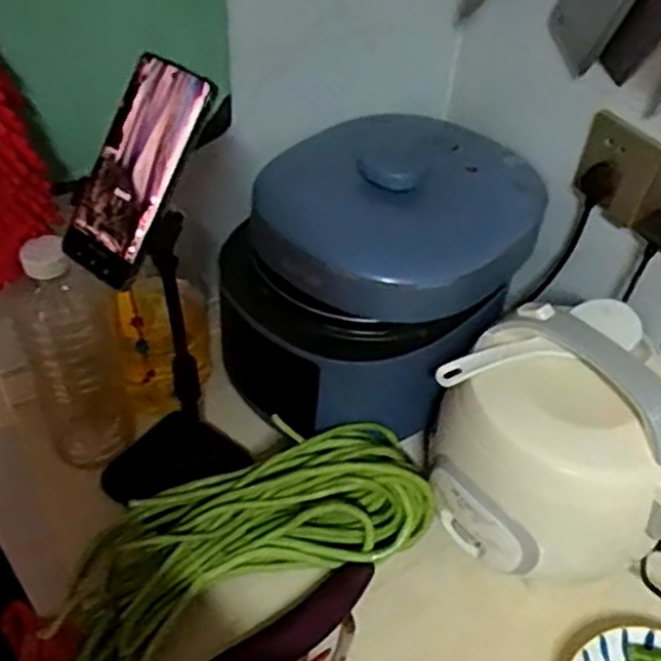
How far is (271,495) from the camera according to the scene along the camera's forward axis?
2.269 feet

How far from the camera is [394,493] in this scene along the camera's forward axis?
0.695 m

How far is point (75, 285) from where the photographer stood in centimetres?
65.4

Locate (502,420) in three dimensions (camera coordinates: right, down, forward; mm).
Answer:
(148, 77, 627)

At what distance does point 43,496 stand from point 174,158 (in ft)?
2.001

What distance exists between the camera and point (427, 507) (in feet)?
2.315

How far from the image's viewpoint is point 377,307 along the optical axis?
67.8 centimetres

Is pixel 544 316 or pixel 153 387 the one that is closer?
pixel 544 316

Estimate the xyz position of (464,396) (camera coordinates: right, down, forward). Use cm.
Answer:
(11.9, 5.8, 64.6)

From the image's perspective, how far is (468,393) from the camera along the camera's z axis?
2.112 ft

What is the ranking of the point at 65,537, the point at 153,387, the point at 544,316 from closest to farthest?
the point at 544,316 < the point at 153,387 < the point at 65,537

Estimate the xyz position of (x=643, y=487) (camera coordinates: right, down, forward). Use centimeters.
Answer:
(25.5, 12.8, 59.7)

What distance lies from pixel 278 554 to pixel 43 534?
432mm

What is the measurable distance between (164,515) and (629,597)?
1.451 feet

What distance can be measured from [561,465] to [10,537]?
2.377ft

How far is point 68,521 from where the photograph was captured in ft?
3.188

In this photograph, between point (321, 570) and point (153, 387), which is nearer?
point (321, 570)

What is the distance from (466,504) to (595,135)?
0.387 meters

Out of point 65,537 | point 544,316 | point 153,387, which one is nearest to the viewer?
point 544,316

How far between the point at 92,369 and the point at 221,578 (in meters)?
0.237

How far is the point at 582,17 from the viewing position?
2.259 feet

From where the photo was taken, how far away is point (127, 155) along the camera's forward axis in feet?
1.703
